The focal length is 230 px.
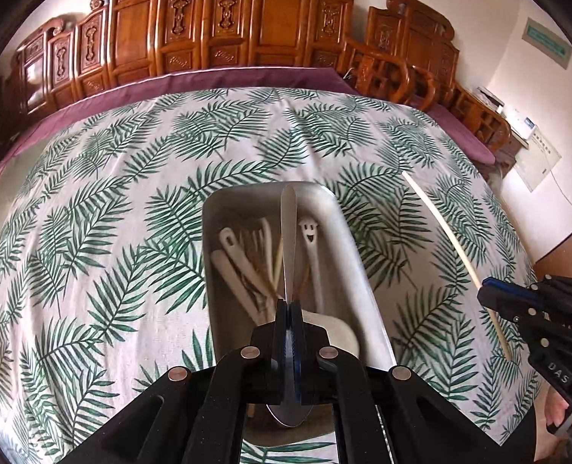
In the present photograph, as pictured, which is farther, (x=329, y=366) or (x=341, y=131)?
(x=341, y=131)

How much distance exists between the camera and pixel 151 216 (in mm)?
241

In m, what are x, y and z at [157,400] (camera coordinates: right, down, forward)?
(-0.041, 0.052, 0.051)

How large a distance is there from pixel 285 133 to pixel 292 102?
133 millimetres

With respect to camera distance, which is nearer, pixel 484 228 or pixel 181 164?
pixel 181 164

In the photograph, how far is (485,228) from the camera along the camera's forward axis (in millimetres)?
325

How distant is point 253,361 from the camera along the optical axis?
7.3 cm

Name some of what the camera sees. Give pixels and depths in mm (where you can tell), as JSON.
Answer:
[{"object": "grey utensil box", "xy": [346, 233], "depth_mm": 197}, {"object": "metal spoon", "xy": [288, 233]}, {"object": "smiley-face spoon", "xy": [309, 233], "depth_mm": 246}]

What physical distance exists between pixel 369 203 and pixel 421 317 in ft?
0.526

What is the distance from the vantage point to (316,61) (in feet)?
3.056

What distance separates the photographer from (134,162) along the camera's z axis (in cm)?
28.8

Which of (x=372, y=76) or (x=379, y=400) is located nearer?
(x=379, y=400)

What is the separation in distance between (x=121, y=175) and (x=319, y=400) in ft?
1.165

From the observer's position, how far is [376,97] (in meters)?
0.751

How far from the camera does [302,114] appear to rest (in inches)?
16.18

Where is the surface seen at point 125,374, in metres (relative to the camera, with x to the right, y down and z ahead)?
(-0.147, 0.125, 0.144)

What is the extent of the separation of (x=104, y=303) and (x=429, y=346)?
1.137ft

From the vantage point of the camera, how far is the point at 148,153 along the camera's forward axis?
11.89 inches
